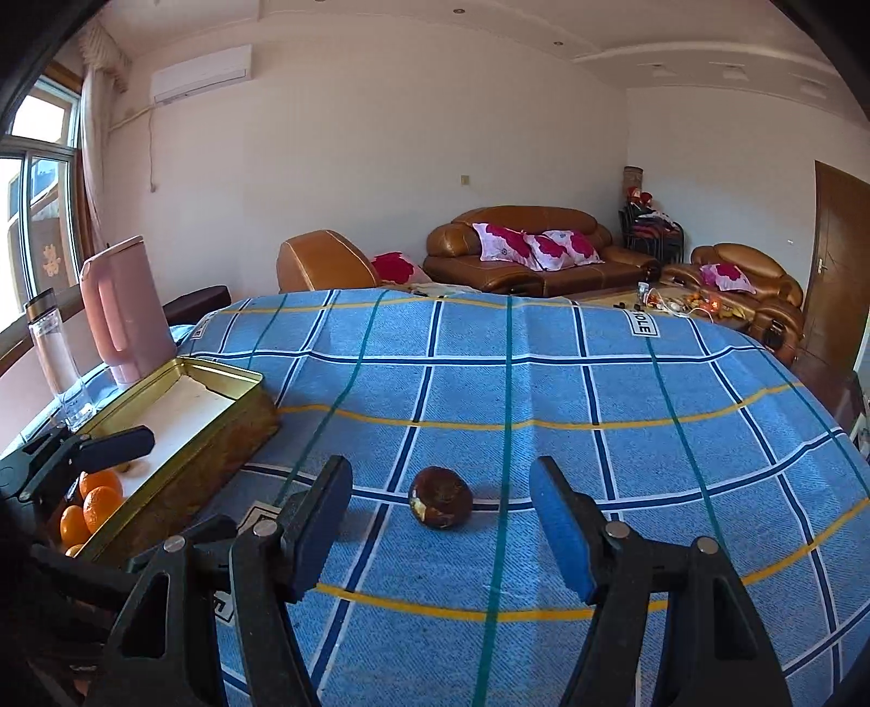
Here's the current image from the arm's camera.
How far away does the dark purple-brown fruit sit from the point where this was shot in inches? roughly 7.4 in
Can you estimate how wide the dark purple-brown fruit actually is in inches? roughly 1.5 in
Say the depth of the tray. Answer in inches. roughly 6.7 in
